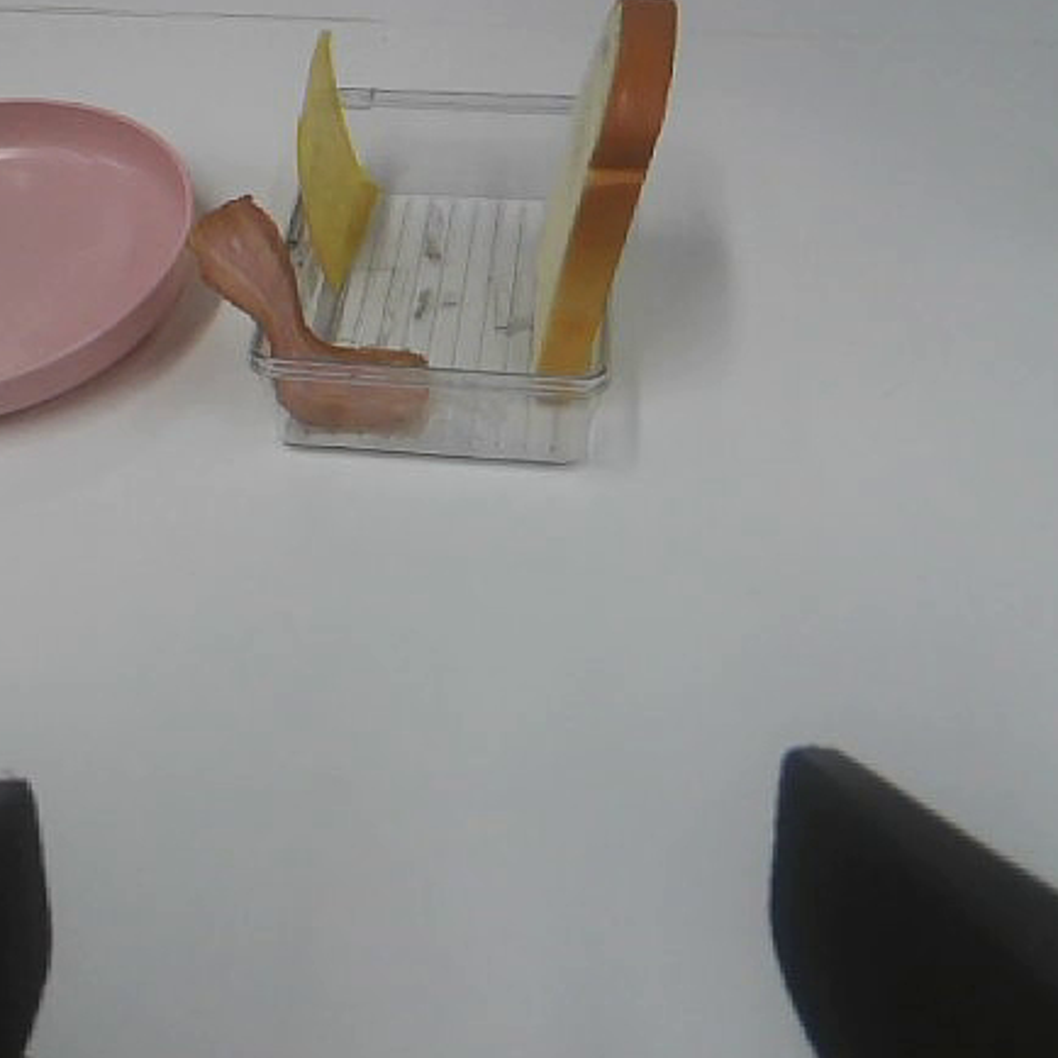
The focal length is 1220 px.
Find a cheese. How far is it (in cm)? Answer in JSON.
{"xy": [332, 162], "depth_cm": 53.3}
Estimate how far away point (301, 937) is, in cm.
35.5
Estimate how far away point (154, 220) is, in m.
0.555
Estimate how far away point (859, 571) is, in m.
0.432
